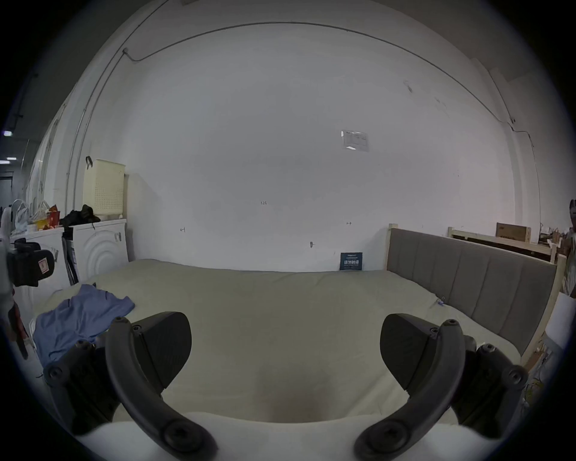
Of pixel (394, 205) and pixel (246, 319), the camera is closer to pixel (246, 319).
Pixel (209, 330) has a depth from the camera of 46 centimetres.
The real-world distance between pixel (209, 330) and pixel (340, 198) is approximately 108 centimetres.
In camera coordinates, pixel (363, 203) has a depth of 115 centimetres.
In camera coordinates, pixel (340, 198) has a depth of 115 centimetres.
